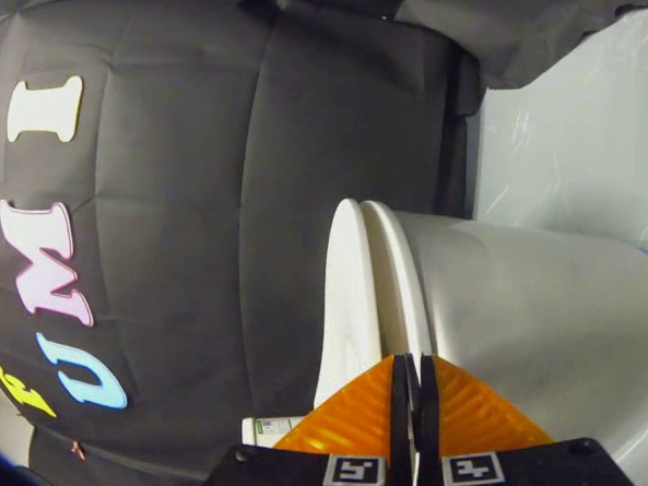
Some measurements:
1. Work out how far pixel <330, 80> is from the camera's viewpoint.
631 millimetres.
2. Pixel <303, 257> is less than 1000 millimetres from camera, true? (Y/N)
Y.
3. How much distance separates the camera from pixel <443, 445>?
75 millimetres.
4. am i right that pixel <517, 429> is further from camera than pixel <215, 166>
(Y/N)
N.
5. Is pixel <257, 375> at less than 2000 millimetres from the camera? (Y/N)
Y.
